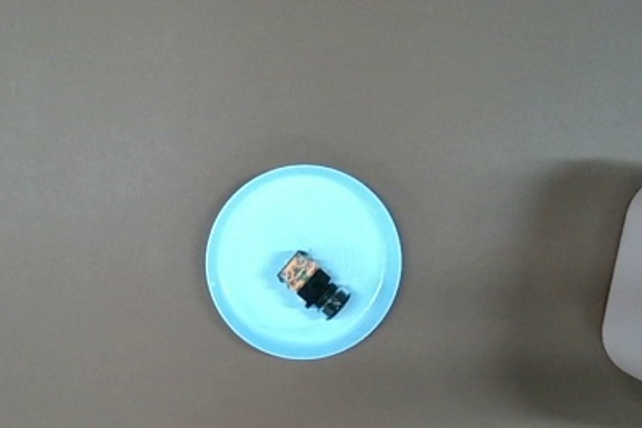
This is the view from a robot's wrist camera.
How far from the camera would you say the blue plate is? Measure in centimetres. Round it. Say it as you would aloud.
fifty-nine centimetres
need width of the blue plate
Measure in centimetres. Round it. Say it as you would aloud.
nineteen centimetres
